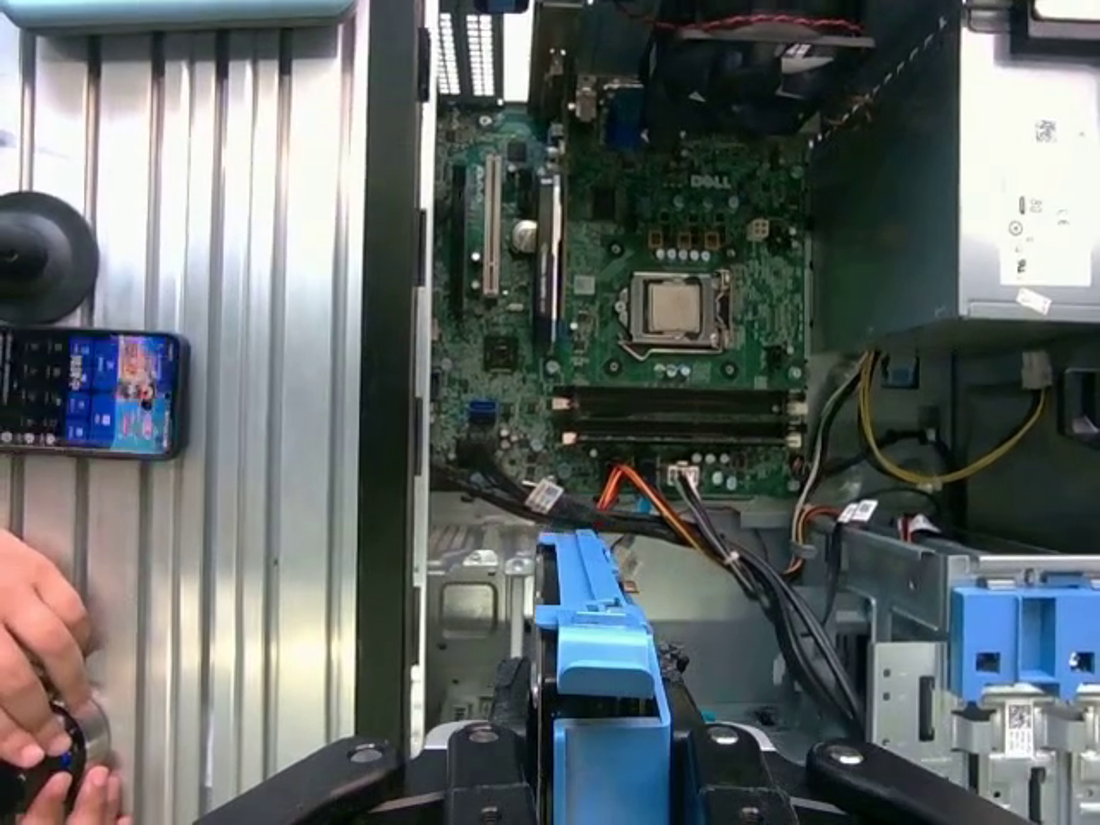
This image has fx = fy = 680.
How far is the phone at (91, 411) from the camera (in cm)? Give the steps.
True span ≈ 7.8 cm
Edges: (89, 457), (95, 329)
Apparent span = √((95 − 89)² + (457 − 329)²) = 128 px
Depth = focal length × true span ÷ apparent span = 680 × 7.8 ÷ 128 = 41.4 cm
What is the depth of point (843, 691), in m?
0.33
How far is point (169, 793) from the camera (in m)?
0.43
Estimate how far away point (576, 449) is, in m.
0.42
